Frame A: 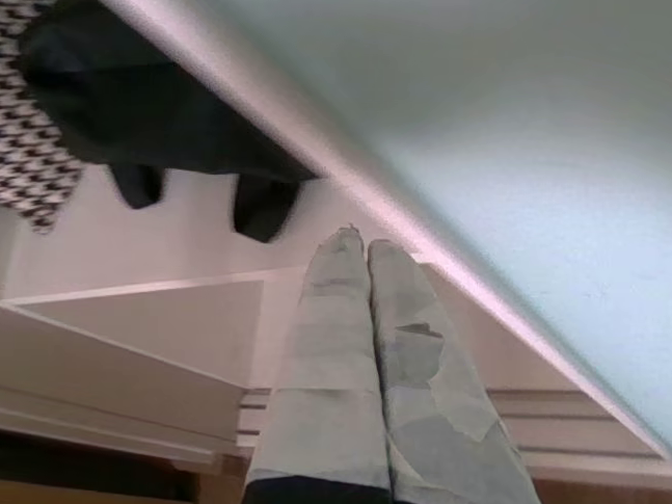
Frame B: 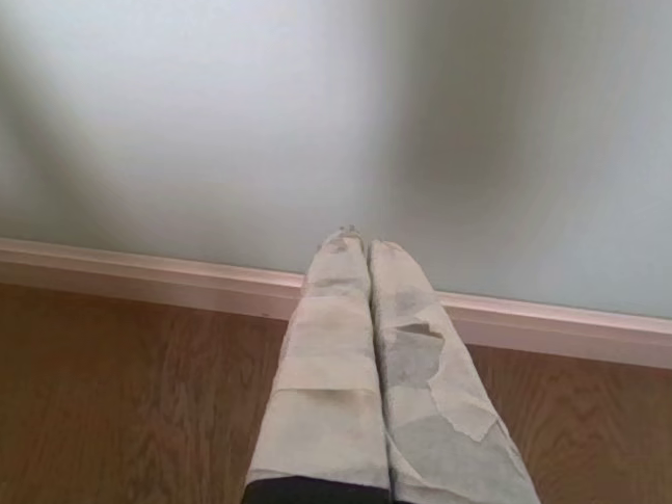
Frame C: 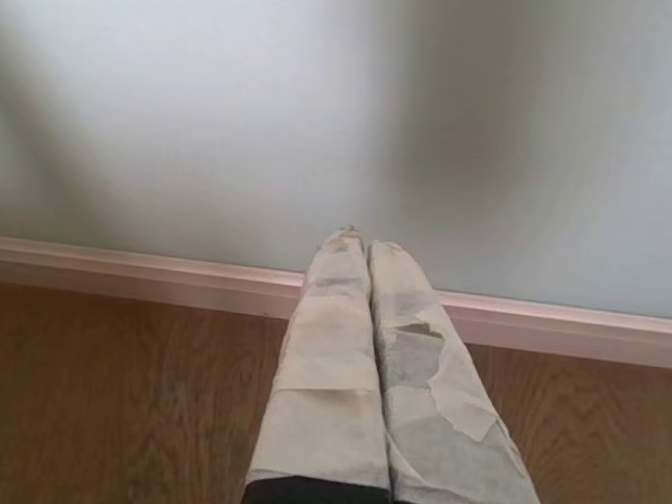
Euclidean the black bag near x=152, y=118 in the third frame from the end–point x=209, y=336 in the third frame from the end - 50.4 centimeters
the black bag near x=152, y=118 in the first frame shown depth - 53.5 centimeters
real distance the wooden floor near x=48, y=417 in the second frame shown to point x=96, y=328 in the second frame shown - 11.1 centimeters
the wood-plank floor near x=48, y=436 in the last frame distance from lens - 68.6 centimeters
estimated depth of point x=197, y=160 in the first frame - 52.6 centimeters
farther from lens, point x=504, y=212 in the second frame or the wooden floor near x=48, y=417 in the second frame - The wooden floor near x=48, y=417 in the second frame
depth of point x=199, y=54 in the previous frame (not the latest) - 46.1 centimeters
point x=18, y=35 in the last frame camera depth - 46.3 centimeters
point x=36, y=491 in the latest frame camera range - 65.8 centimeters
